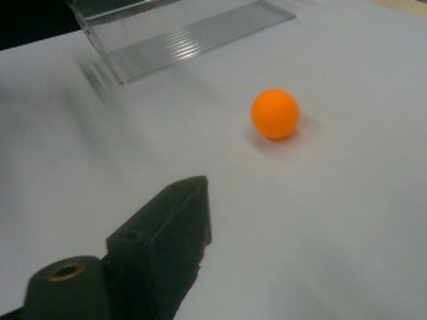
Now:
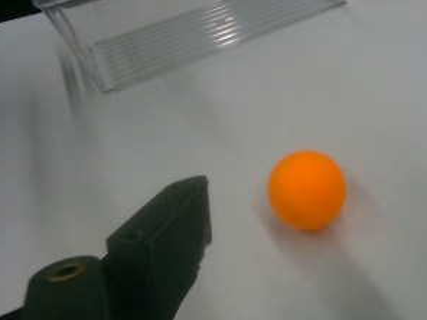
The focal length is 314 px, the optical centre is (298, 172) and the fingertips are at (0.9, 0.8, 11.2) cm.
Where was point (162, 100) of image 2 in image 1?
[167, 84]
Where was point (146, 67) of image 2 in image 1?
[151, 65]
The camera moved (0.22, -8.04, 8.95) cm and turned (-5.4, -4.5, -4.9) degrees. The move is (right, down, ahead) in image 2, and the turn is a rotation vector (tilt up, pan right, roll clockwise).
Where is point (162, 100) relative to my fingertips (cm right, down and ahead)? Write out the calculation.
In image 1: (167, 84)
Lens distortion: small
Without the rotation = (167, 84) rotated by (5.4, 4.5, 4.9) degrees = (201, 44)
Parallax in y = 44 − 100 = -56 px
Pixels from centre = 44 − 172 = -128 px
Depth = (focal length × move down − pixels from centre × move ahead) / parallax = (314 × (-8.04) − (-128) × 8.95) / (-56) = (-2524.56 − (-1145.6)) / (-56) = -1378.96 / (-56) = 24.6 cm
Right of the camera = (x − centre x) × depth / focal length = (162 − 298) × 24.6 / 314 = -10.7 cm
Down from the camera = (y − centre y) × depth / focal length = (100 − 172) × 24.6 / 314 = -5.6 cm
Offset = (right, down, depth) − fingertips = (-10.7, -5.6, 24.6) − (0.9, 0.8, 11.2) = (-11.6, -6.4, 13.4) cm
Would the fingertips close on that exact spot? no
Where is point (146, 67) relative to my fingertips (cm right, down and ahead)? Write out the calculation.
In image 1: (151, 65)
Lens distortion: small
Without the rotation = (151, 65) rotated by (5.4, 4.5, 4.9) degrees = (186, 23)
Parallax in y = 23 − 67 = -44 px
Pixels from centre = 23 − 172 = -149 px
Depth = (focal length × move down − pixels from centre × move ahead) / parallax = (314 × (-8.04) − (-149) × 8.95) / (-44) = (-2524.56 − (-1333.55)) / (-44) = -1191.01 / (-44) = 27.1 cm
Right of the camera ≈ -13.2 cm
Down from the camera ≈ -9.2 cm
Offset = (right, down, depth) − fingertips = (-13.2, -9.2, 27.1) − (0.9, 0.8, 11.2) = (-14.1, -10.0, 15.9) cm
Would the fingertips close on that exact spot? no
